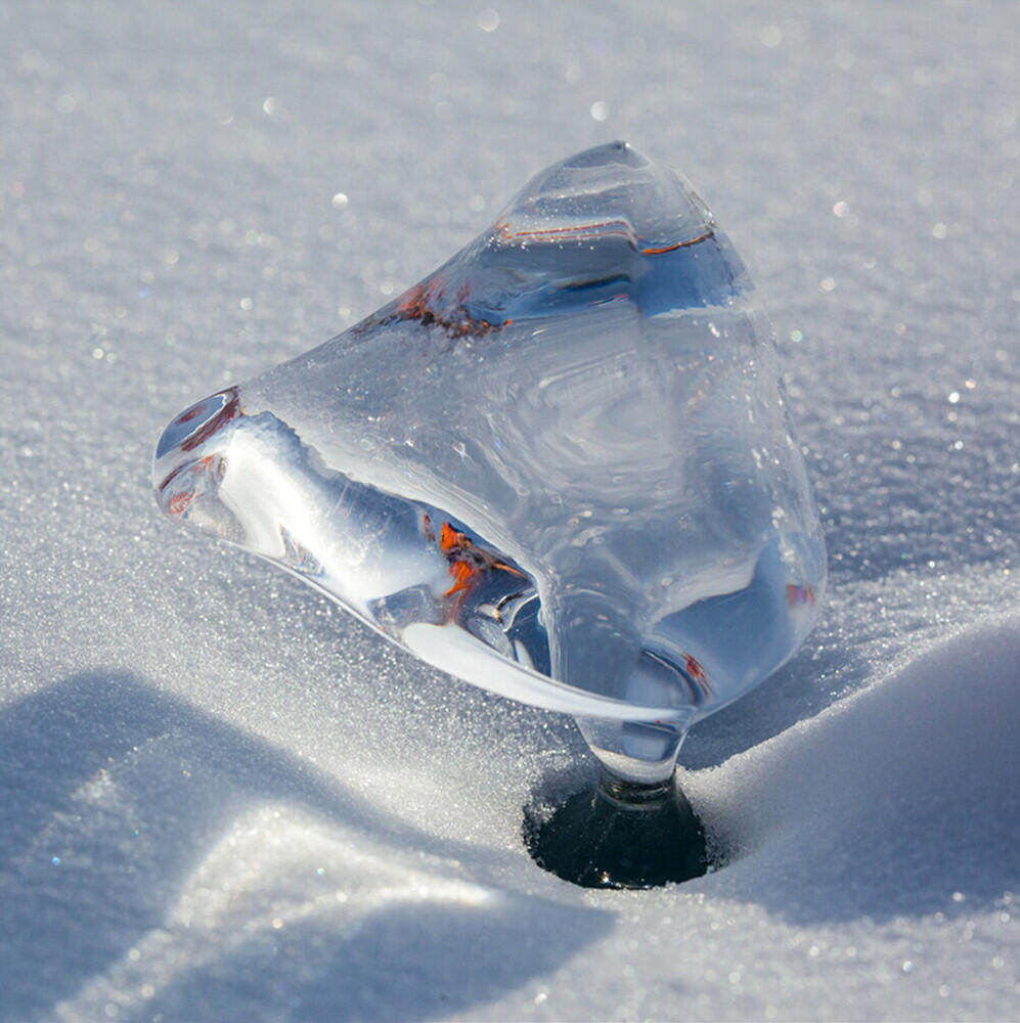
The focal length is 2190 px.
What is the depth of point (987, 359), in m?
0.65
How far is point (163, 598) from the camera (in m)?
0.55
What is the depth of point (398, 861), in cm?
44.9
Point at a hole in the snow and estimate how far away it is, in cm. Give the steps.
Location: (616, 834)
Endpoints: (524, 824), (720, 856)
Apparent size = √((720 − 524)² + (856 − 824)²) = 199 px
True size ≈ 4.5 cm
Distance = focal length × true size ÷ apparent size = 2190 × 4.5 ÷ 199 = 49.5 cm
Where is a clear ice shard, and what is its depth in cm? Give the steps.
Location: (542, 464)
Endpoints: (189, 408), (813, 505)
Apparent size = √((813 − 189)² + (505 − 408)²) = 631 px
True size ≈ 13.4 cm
Distance = focal length × true size ÷ apparent size = 2190 × 13.4 ÷ 631 = 46.5 cm
